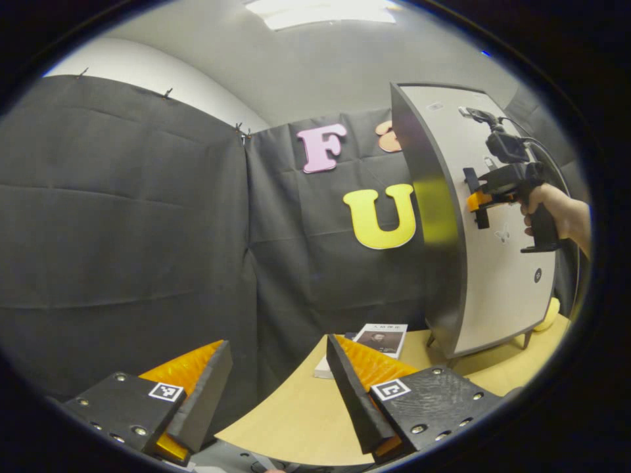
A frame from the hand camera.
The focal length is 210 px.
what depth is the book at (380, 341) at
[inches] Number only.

25.8

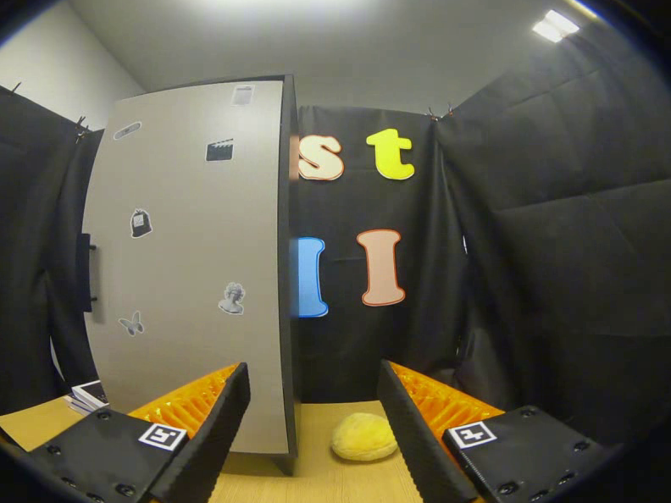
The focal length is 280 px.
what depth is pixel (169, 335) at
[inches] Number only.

13.3

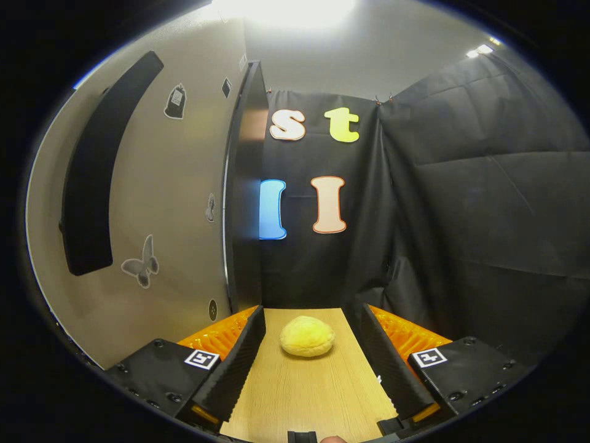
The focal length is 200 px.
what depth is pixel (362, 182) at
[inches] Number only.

37.6

